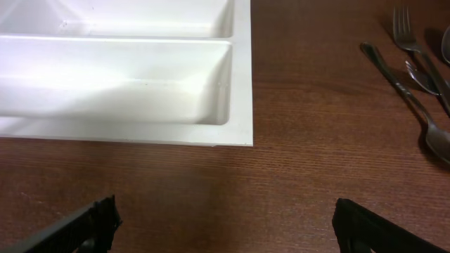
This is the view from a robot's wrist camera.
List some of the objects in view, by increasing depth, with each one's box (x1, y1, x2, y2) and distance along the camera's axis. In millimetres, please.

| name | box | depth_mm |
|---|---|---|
| metal spoon | [361, 42, 450, 164] | 214 |
| white plastic tray | [0, 0, 252, 145] | 241 |
| metal fork | [393, 6, 450, 113] | 294 |

